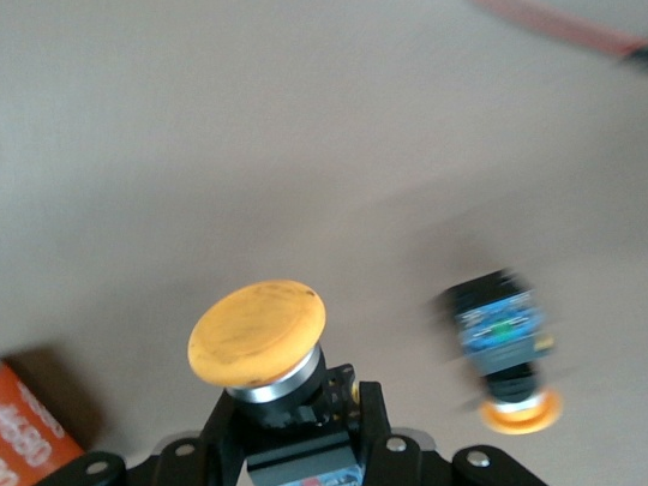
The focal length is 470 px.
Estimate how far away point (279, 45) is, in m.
0.202
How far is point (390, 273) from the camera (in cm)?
24.1
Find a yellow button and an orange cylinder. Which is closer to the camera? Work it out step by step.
Yellow button: at (255, 335), depth ≈ 12.0 cm
Orange cylinder: at (5, 443), depth ≈ 22.4 cm
Depths: 12.0 < 22.4
Closer to the camera: yellow button
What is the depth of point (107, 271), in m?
0.231
